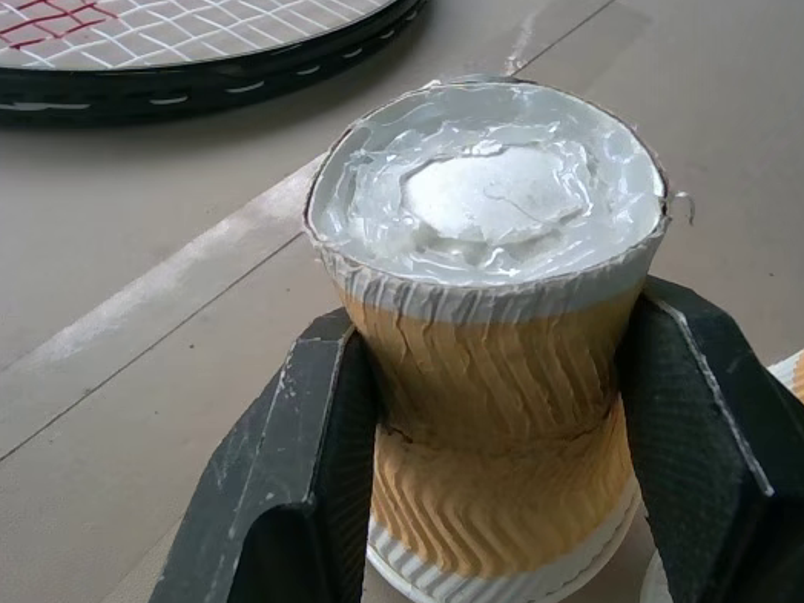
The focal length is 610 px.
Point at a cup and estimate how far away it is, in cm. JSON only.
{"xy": [491, 385], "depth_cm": 7.8}
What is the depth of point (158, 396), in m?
0.16
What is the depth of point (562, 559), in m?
0.10
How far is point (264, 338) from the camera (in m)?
0.17
